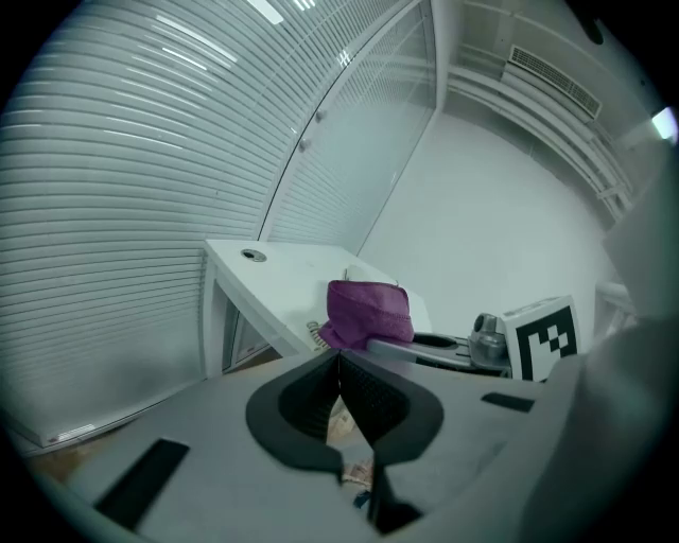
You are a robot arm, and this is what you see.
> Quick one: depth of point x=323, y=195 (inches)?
25
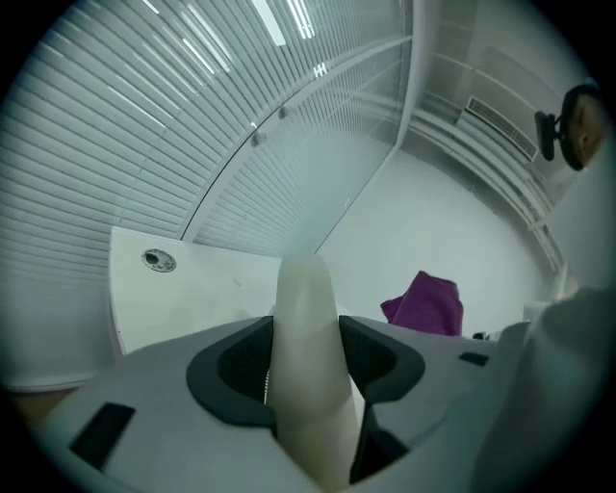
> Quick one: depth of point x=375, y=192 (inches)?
51
